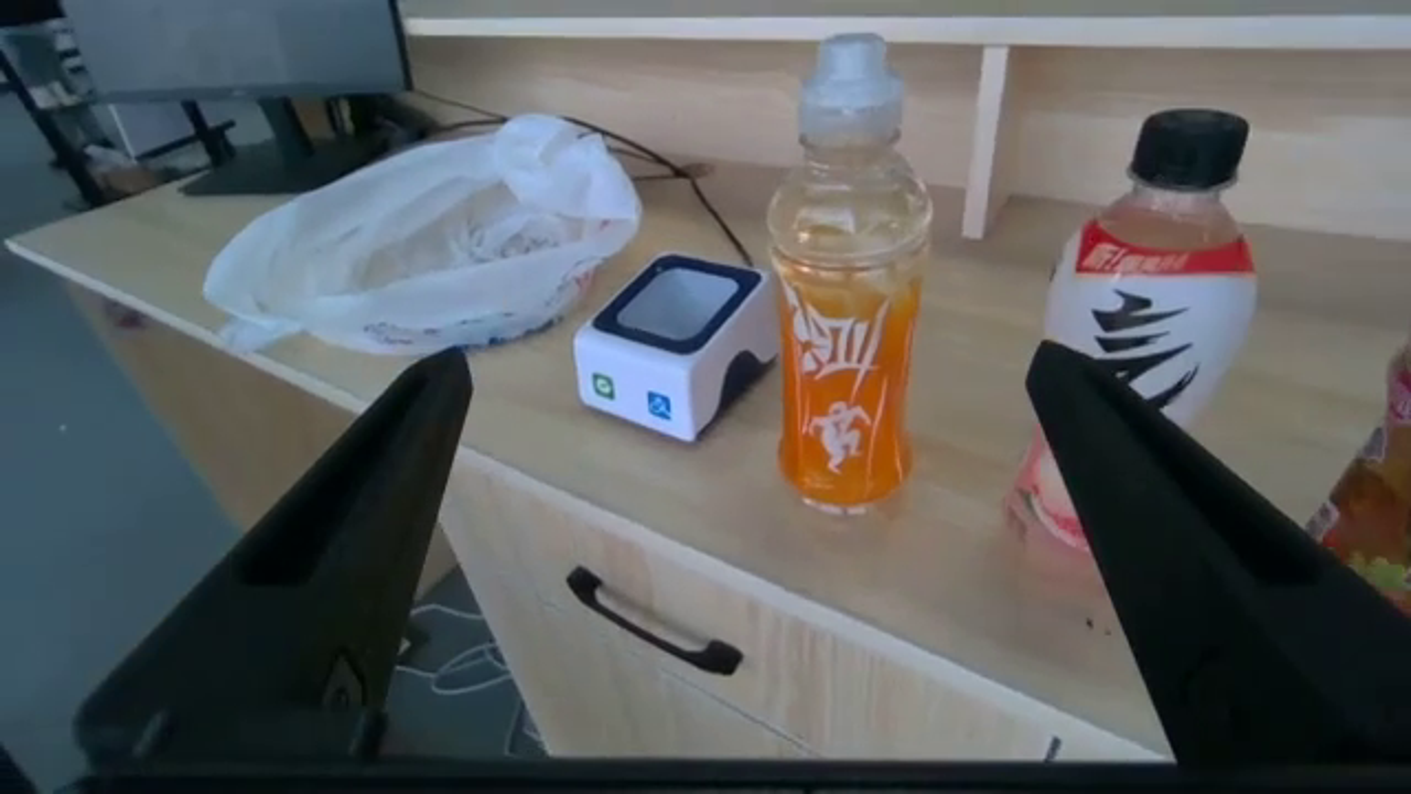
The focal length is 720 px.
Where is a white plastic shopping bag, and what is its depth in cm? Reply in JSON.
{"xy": [431, 239], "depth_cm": 70.9}
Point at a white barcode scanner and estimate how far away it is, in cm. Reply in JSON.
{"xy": [671, 349], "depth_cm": 42.1}
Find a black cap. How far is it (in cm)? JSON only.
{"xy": [1191, 151], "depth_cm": 20.3}
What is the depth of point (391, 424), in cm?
10.0
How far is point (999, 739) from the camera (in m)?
0.31
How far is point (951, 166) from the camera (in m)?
0.68
